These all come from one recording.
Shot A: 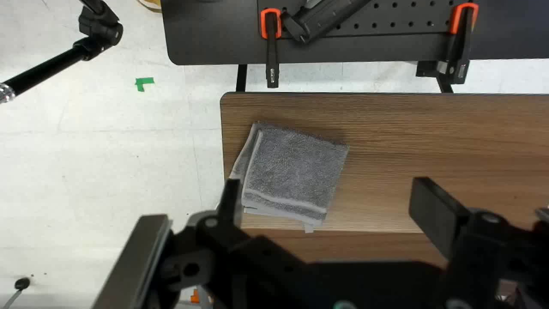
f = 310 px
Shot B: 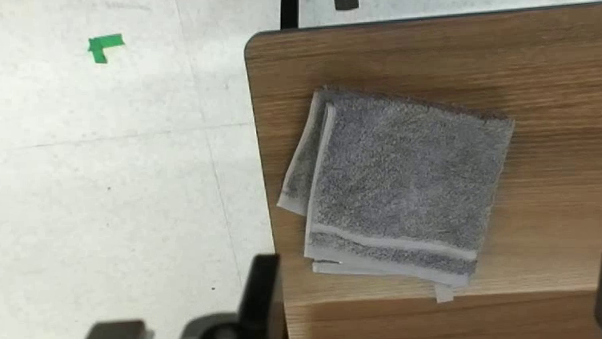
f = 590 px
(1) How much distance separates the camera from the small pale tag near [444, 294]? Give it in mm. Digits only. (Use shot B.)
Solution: 548
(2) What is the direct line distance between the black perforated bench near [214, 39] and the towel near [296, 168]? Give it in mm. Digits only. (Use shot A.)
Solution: 248
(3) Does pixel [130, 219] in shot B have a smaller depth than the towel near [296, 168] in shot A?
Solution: no
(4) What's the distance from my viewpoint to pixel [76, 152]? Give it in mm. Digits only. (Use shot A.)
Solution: 1398
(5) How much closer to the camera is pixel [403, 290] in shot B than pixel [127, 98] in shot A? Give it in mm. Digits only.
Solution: 705
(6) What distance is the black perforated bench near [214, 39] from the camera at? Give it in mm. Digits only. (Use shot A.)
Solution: 482
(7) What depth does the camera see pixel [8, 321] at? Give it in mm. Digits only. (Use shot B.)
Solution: 1609
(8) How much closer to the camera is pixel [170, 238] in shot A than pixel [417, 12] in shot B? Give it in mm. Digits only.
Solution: 1049
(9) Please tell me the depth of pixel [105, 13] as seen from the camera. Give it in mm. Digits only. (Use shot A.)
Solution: 406
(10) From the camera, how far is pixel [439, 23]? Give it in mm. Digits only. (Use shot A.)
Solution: 451
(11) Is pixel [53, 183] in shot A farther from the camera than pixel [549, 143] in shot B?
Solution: yes
